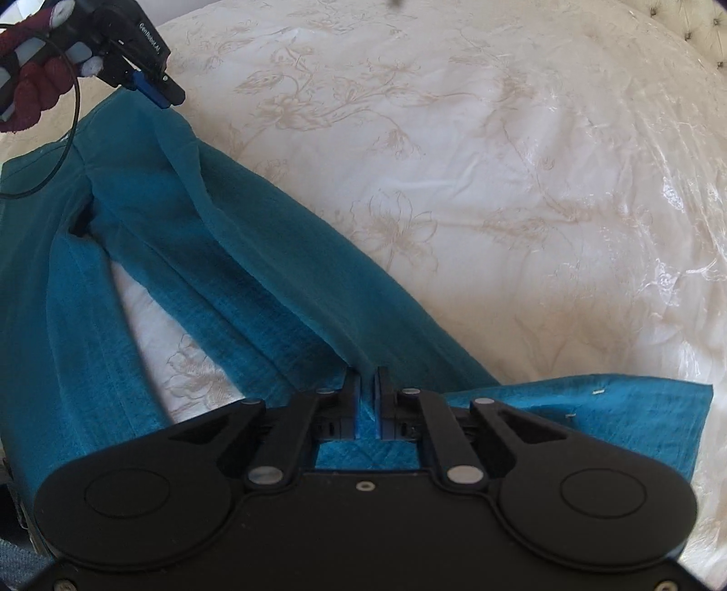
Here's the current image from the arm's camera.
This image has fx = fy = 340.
Pixel 537,274 and the cream floral bedspread seen at 500,159: distance (cm)? Digits only.
12.3
Of the two, pixel 132,425 and pixel 562,279, which one is farther back?
pixel 562,279
Can you estimate how far pixel 486,102 is from pixel 285,19 (cm)? Digits only.
40.9
depth from camera for pixel 104,351
[cm] Digits only.
19.8
Measure how much further back the cream floral bedspread seen at 500,159 is relative to pixel 537,274. [cm] Digits only.
4.8
Between pixel 285,19 and pixel 462,216, which is at greater depth?
pixel 285,19
